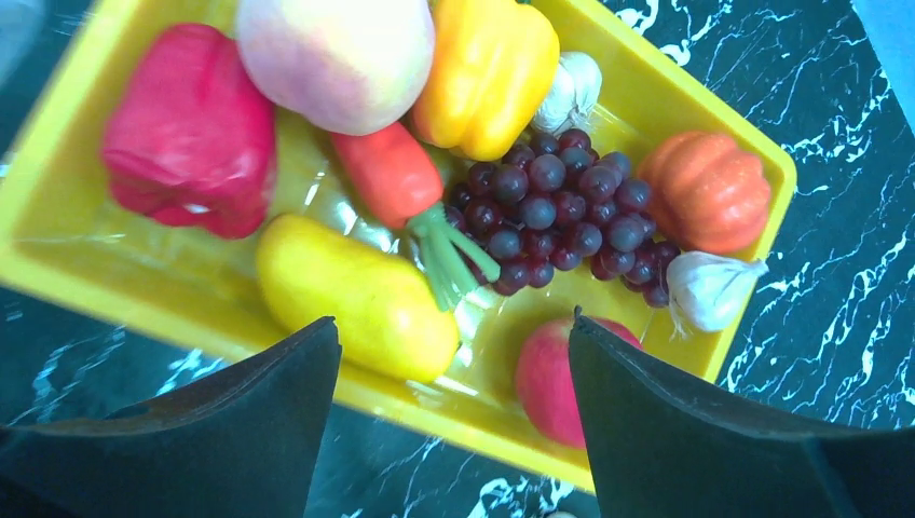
Would the gripper have to move left or right to meet the food at x=338, y=67?
left
Along the gripper's forward direction, how far do the fingertips have left to the food at x=338, y=67 (centimetres)?
8.8 centimeters
Relative to my fingertips, how far to the side is the yellow tray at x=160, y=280 (centimetres)?
left 14.7 centimeters
How far to go forward till I'm level with the yellow tray (centimetres)?
6.4 centimeters
